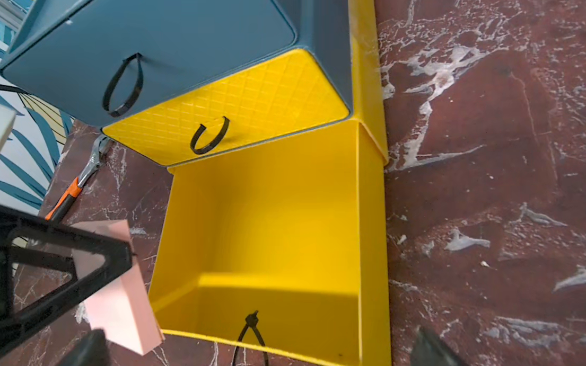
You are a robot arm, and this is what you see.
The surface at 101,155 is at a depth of 54.5 centimetres.
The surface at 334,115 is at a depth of 24.5 centimetres.
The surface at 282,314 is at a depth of 29.9 centimetres.
